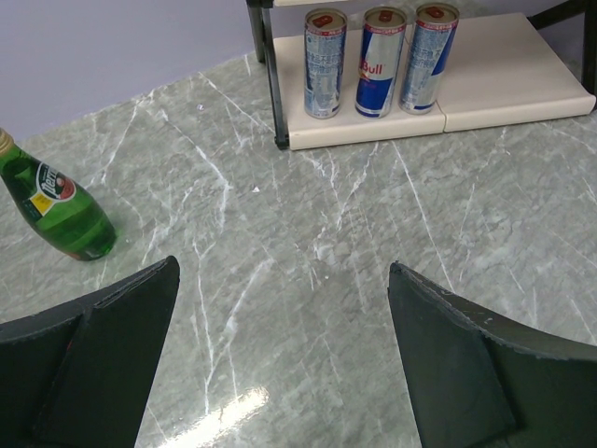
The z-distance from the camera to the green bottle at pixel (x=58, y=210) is 373 mm.
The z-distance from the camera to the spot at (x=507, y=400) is 65 mm.
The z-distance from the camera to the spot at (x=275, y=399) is 365 mm.
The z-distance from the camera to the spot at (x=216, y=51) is 638 mm.
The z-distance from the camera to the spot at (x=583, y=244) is 443 mm.
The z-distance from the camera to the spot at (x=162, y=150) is 548 mm.
